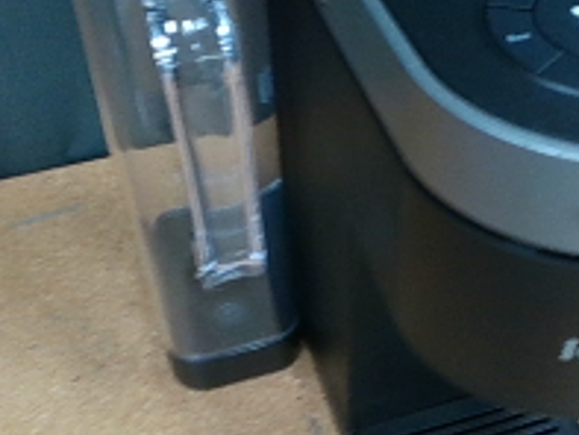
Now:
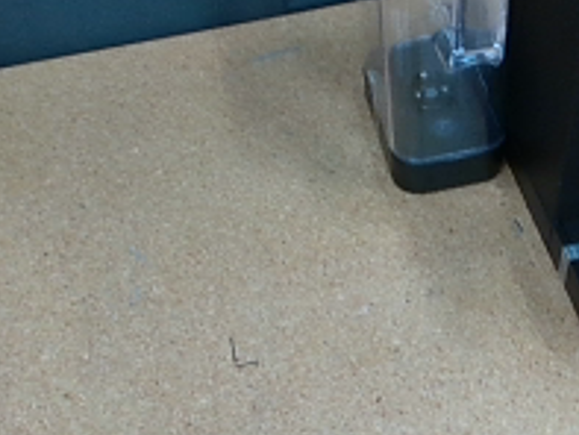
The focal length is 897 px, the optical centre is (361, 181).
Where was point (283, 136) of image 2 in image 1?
[47, 321]
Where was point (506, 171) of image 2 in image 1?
[305, 356]
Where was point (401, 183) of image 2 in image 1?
[182, 378]
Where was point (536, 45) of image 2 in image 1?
[312, 243]
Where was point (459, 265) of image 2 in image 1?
out of view
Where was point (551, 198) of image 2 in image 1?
[343, 404]
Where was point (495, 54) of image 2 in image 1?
[256, 267]
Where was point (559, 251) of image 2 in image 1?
out of view
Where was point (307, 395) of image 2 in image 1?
out of view
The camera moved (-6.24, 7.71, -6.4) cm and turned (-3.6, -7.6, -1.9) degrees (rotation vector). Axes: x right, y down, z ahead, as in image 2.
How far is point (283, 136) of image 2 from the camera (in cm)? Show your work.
Same point in image 1: (47, 321)
Lens distortion: small
Corrected for the turn = (47, 321) rotated by (3.6, 7.6, 1.9) degrees = (174, 252)
Disparity in y = 252 - 136 = 116 px
Pixels from centre = 252 - 181 = 71 px
Depth = (focal length * move down - pixels from centre * move ahead) / disparity = (897 * 7.71 - 71 * (-6.4)) / 116 = (6915.87 - (-454.4)) / 116 = 7370.27 / 116 = 63.5 cm
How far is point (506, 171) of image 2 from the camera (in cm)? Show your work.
Same point in image 1: (305, 356)
Lens distortion: small
Corrected for the turn = (305, 356) rotated by (3.6, 7.6, 1.9) degrees = (419, 298)
Disparity in y = 298 - 171 = 127 px
Pixels from centre = 298 - 181 = 117 px
Depth = (focal length * move down - pixels from centre * move ahead) / disparity = (897 * 7.71 - 117 * (-6.4)) / 127 = (6915.87 - (-748.8)) / 127 = 7664.67 / 127 = 60.4 cm
